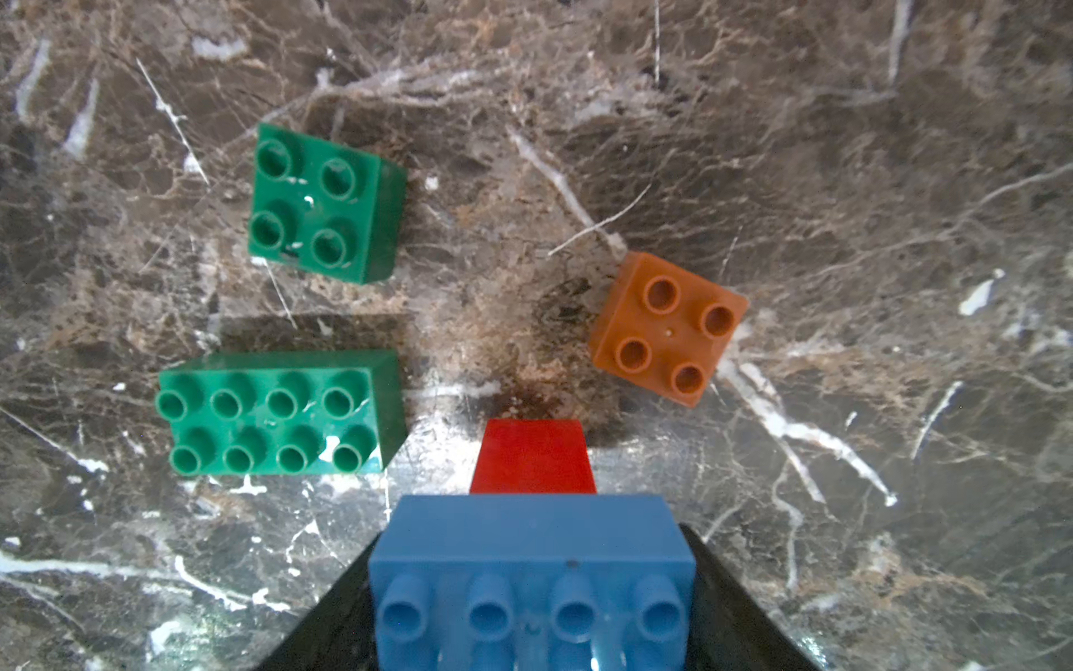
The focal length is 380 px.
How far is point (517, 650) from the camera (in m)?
0.075
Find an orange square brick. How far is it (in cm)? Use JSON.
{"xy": [668, 329], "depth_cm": 10.2}
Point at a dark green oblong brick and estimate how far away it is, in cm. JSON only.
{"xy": [278, 415], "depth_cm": 10.7}
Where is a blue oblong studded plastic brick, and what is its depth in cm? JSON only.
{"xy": [531, 546], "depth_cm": 7.6}
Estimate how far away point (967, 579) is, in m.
0.138
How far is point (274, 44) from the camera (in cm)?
10.8
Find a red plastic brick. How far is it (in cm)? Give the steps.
Pixel: (532, 459)
Endpoints: (478, 456), (588, 456)
Apparent span = 588 - 478 = 110 px
Real span ≈ 3.3 cm
Depth = focal length * real span / apparent span = 380 * 3.3 / 110 = 11.4 cm
